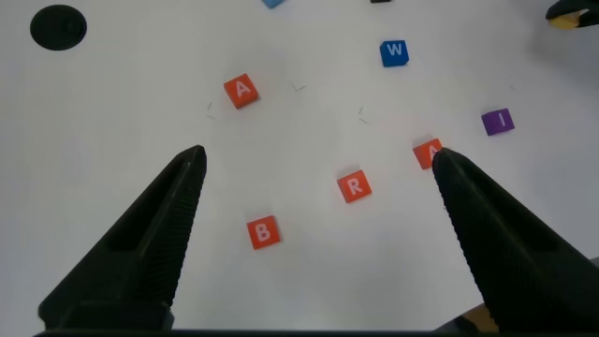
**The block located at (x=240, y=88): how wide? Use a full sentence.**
The estimated width of the block located at (x=240, y=88) is 3.1 cm.

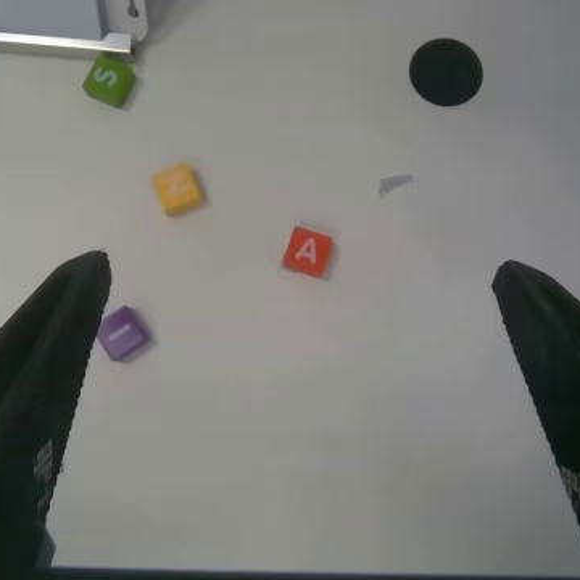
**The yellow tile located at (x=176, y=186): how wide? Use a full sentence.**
The estimated width of the yellow tile located at (x=176, y=186) is 3.0 cm.

